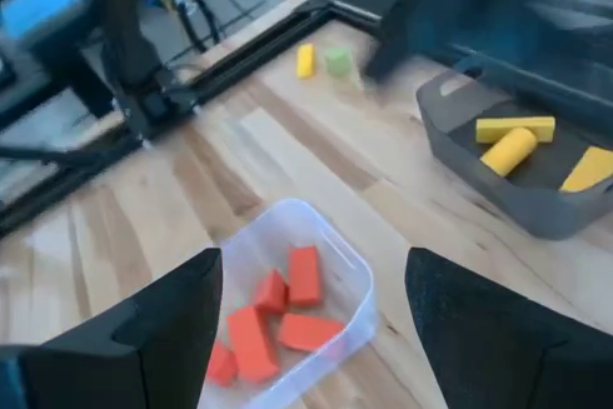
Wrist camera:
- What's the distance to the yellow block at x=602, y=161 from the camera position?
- ~377 mm
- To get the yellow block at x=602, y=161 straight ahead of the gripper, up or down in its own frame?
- down
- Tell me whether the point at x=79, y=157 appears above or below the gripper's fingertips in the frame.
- above
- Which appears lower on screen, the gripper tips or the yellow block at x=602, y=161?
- the gripper tips
